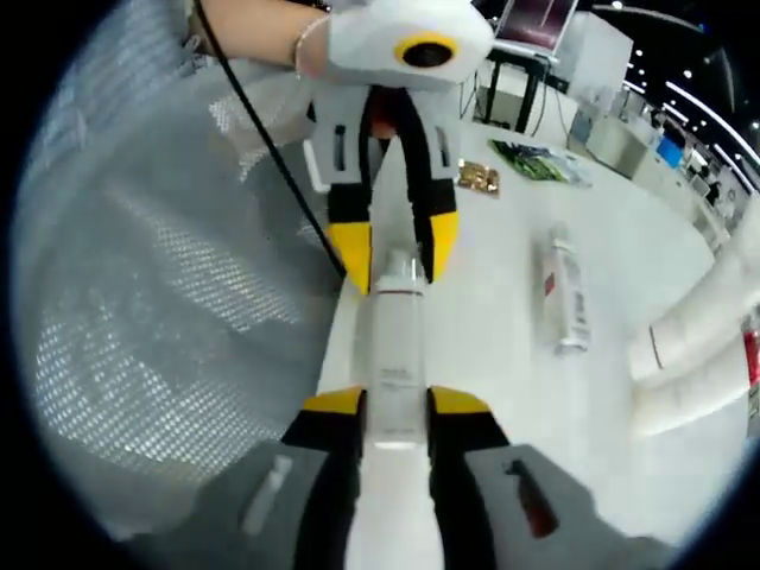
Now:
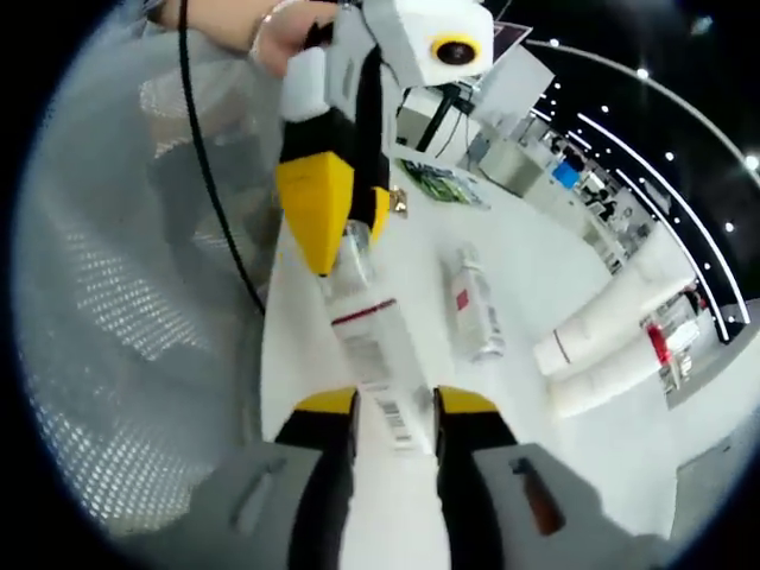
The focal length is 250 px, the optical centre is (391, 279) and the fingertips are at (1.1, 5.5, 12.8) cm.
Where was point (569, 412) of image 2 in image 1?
[653, 428]
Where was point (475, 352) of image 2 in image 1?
[556, 343]
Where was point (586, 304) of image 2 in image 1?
[684, 296]
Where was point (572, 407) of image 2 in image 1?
[658, 424]
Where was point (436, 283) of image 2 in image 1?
[525, 264]
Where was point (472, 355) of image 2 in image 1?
[553, 346]
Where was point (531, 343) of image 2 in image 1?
[624, 340]
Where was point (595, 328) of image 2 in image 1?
[691, 327]
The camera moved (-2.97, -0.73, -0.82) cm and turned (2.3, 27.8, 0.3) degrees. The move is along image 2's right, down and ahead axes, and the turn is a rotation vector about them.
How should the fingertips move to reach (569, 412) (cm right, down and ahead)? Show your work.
In image 1: (653, 428)
Lens distortion: too large to triangulate
Depth ~ 17.3 cm
Right of the camera ~ 17.6 cm
Down from the camera ~ 13.1 cm
From the fingertips = (right, down, depth) - fingertips = (17.6, 13.1, 17.3) - (1.1, 5.5, 12.8) = (16.5, 7.6, 4.5) cm
Is that point where the fingertips would close? no
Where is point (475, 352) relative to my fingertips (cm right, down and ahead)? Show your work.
In image 1: (556, 343)
Lens distortion: too large to triangulate
Depth ~ 17.6 cm
Right of the camera ~ 6.4 cm
Down from the camera ~ 5.5 cm
From the fingertips = (right, down, depth) - fingertips = (6.4, 5.5, 17.6) - (1.1, 5.5, 12.8) = (5.3, 0.0, 4.8) cm
Is that point where the fingertips would close? no
